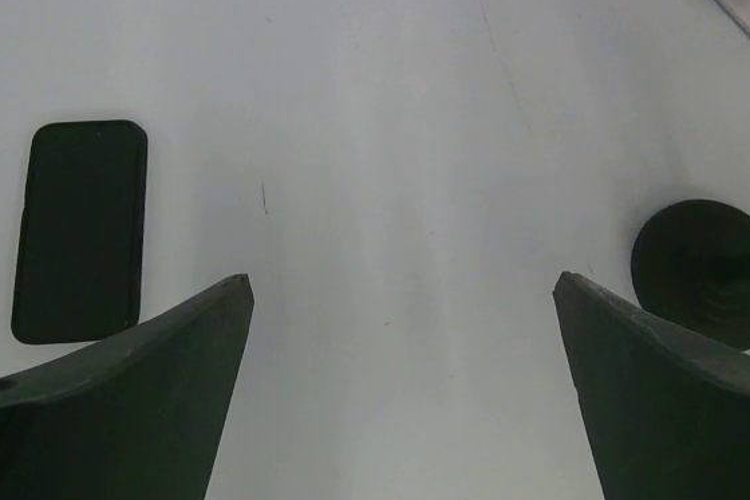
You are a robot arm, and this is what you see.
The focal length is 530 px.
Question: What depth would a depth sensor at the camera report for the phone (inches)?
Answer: 13 inches

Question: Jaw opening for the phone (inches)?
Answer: 3 inches

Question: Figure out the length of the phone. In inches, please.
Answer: 6 inches

